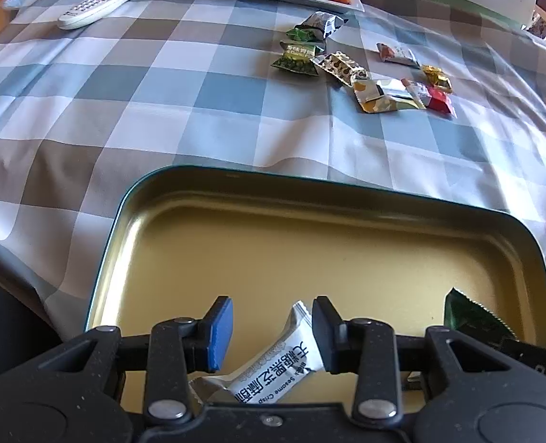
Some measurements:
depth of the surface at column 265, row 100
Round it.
about 33cm

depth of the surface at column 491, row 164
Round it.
about 33cm

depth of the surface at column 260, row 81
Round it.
about 35cm

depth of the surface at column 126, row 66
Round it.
about 34cm

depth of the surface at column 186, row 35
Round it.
about 39cm

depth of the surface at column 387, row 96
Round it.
about 35cm

